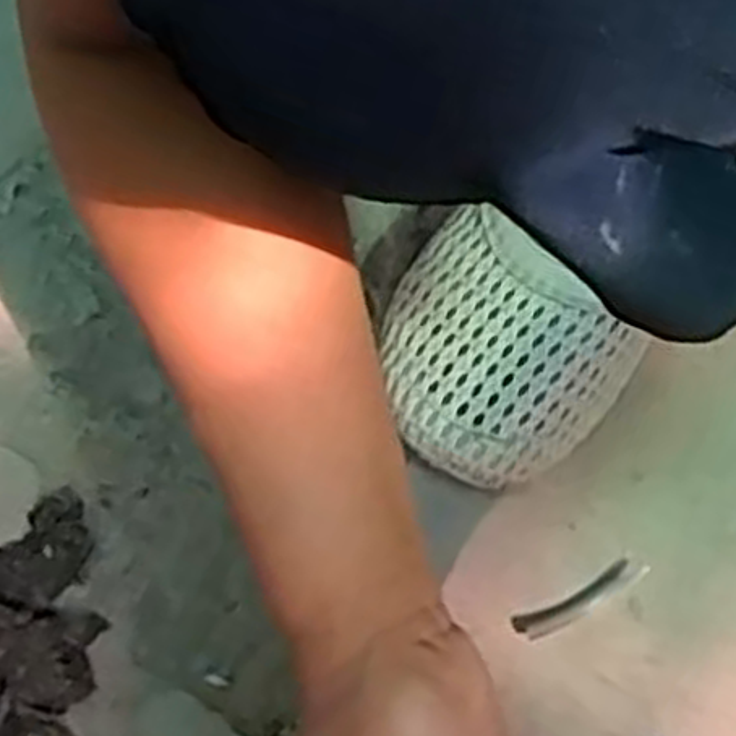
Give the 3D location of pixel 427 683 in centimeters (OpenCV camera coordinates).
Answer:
(1.4, 7.9, 30.6)

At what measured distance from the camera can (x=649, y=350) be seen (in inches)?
20.31

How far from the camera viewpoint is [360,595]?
315 mm

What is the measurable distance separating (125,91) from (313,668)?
0.571ft

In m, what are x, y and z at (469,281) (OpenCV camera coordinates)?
(0.043, -0.038, 0.501)

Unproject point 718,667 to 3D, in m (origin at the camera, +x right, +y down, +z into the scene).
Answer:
(0.134, 0.113, 0.469)

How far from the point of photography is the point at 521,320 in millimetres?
485

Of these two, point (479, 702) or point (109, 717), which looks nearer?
point (479, 702)

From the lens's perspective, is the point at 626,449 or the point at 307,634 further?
the point at 626,449

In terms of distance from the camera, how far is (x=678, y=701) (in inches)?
18.19

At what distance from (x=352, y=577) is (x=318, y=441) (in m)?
0.038

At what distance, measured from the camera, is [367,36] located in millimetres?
168

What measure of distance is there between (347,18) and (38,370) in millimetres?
415

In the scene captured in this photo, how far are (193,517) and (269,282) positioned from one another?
19.7cm

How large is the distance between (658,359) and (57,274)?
28.8cm

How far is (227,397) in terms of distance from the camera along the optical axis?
0.332 m

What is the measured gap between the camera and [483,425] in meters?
0.476

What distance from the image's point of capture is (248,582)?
491mm

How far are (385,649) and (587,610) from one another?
0.613 ft

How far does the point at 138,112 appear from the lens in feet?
1.121

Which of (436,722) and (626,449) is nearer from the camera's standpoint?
(436,722)
